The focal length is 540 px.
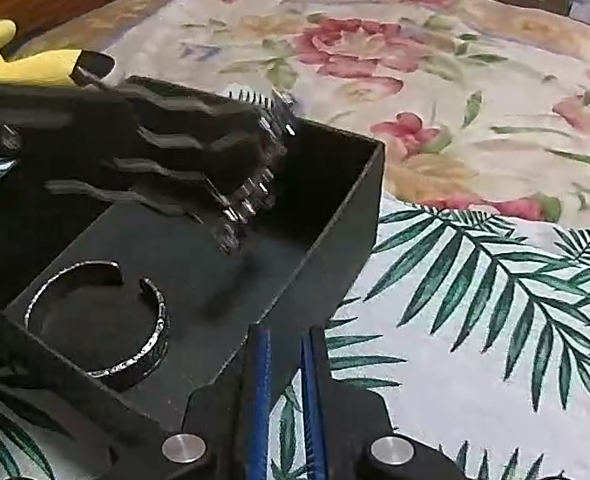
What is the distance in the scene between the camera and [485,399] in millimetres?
182

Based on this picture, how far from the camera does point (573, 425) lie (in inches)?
6.70

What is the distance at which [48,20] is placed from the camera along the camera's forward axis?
1.088 meters

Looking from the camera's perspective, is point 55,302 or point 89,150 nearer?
point 89,150

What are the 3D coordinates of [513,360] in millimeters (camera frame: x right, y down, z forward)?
(84, 47, 192)

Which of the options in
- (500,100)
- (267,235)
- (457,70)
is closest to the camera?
(267,235)

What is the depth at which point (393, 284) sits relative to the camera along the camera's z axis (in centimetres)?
22.1

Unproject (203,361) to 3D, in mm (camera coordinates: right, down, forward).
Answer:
(-34, 46, 197)

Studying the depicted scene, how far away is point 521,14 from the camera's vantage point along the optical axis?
109.8 cm

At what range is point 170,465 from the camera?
2.95 inches

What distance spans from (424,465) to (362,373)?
11.7 cm

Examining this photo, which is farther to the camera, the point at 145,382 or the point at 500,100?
the point at 500,100

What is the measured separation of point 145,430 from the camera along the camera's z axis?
0.444 ft

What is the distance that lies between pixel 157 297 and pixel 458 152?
0.637m

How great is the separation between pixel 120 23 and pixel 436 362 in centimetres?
103.4

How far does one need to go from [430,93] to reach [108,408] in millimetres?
839

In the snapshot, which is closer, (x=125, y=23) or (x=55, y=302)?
(x=55, y=302)

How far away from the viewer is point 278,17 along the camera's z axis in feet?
3.680

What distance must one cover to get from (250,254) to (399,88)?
72.9 cm

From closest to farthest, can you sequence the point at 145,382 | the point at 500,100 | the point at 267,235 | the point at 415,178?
the point at 145,382
the point at 267,235
the point at 415,178
the point at 500,100

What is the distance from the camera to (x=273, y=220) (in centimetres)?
23.9

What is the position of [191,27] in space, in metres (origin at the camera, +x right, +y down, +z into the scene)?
(-0.216, -0.442, 1.047)

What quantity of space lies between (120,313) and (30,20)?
111.5 centimetres
